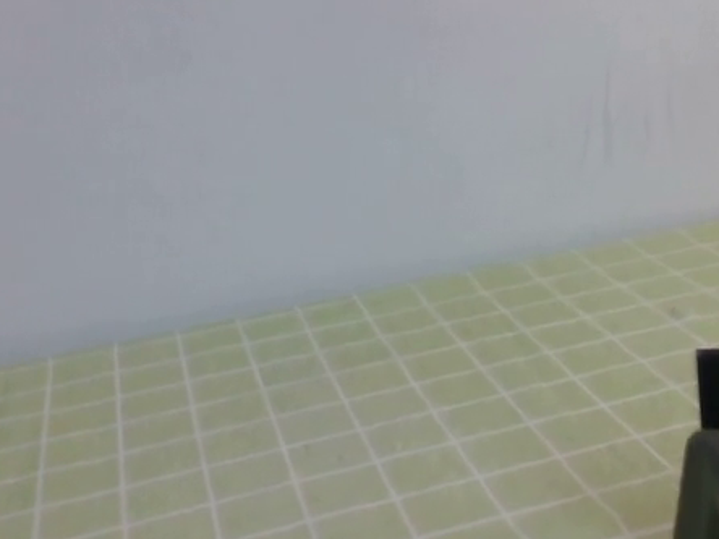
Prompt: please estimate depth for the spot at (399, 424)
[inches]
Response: ~24.6 inches

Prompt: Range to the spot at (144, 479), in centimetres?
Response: ~60.3 centimetres

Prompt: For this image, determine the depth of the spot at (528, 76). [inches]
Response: ~30.5 inches

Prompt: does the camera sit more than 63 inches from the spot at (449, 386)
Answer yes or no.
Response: No

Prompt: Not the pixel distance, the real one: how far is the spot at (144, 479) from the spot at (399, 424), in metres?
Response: ~0.162 metres

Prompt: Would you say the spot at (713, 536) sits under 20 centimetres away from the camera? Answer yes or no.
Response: Yes

